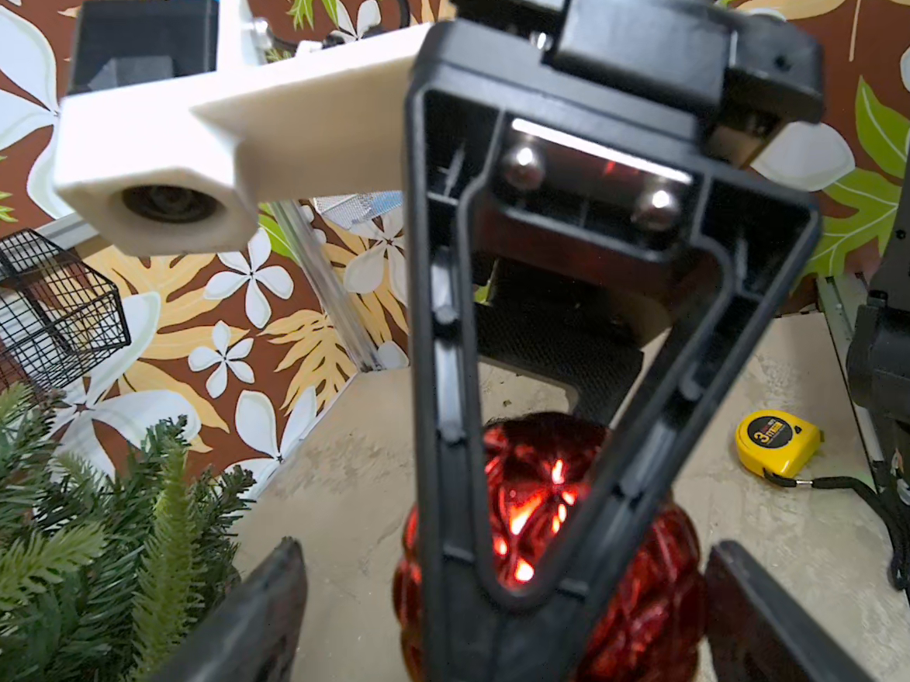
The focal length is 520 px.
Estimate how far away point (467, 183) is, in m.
0.084
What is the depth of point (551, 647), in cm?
6.5
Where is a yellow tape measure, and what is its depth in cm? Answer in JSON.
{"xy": [776, 440], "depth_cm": 43.6}
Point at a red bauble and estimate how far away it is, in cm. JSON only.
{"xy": [637, 669], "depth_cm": 7.7}
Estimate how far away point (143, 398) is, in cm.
64.2
